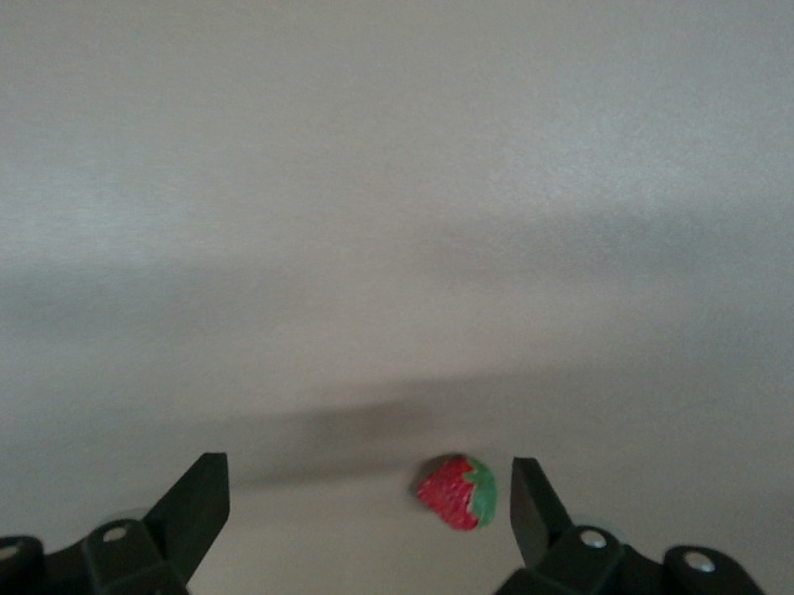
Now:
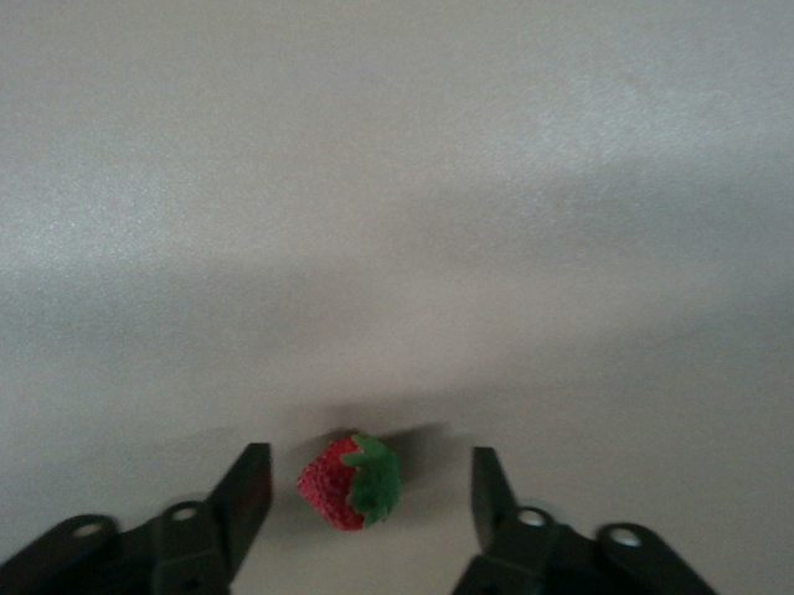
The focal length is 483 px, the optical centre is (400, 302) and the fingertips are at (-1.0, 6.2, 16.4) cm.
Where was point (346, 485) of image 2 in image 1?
[467, 497]
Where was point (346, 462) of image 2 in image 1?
[467, 480]
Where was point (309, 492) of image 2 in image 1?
[432, 500]
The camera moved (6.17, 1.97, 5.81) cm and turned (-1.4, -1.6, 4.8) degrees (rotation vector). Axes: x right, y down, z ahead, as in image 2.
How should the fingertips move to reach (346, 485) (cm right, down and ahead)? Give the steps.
Same point in image 1: (467, 497)
Lens distortion: small
Corrected for the turn = (467, 497) rotated by (1.4, 1.6, -4.8) degrees = (496, 478)
Parallax in x = 496 - 346 = 150 px
Pixels from centre = 496 - 400 = 96 px
Depth = (focal length × move right - pixels from centre × move ahead) / parallax = (483 × 6.17 - 96 × 5.81) / 150 = (2980.11 - 557.76) / 150 = 2422.35 / 150 = 16.1 cm
Right of the camera = (x - centre x) × depth / focal length = (346 - 400) × 16.1 / 483 = -1.8 cm
Down from the camera = (y - centre y) × depth / focal length = (485 - 302) × 16.1 / 483 = 6.1 cm
Offset = (right, down, depth) - fingertips = (-1.8, 6.1, 16.1) - (-1.0, 6.2, 16.4) = (-0.8, -0.1, -0.3) cm
Would closing now pinch that exact spot? yes
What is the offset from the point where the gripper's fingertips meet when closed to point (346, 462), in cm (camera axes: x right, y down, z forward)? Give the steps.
Same point in image 1: (467, 480)
Lens distortion: small
Corrected for the turn = (467, 480) rotated by (1.4, 1.6, -4.8) degrees = (494, 461)
Parallax in x = 494 - 346 = 148 px
Pixels from centre = 494 - 400 = 94 px
Depth = (focal length × move right - pixels from centre × move ahead) / parallax = (483 × 6.17 - 94 × 5.81) / 148 = (2980.11 - 546.14) / 148 = 2433.97 / 148 = 16.4 cm
Right of the camera = (x - centre x) × depth / focal length = (346 - 400) × 16.4 / 483 = -1.8 cm
Down from the camera = (y - centre y) × depth / focal length = (462 - 302) × 16.4 / 483 = 5.4 cm
Offset = (right, down, depth) - fingertips = (-1.8, 5.4, 16.4) - (-1.0, 6.2, 16.4) = (-0.8, -0.8, 0.0) cm
Would closing now pinch that exact spot? yes
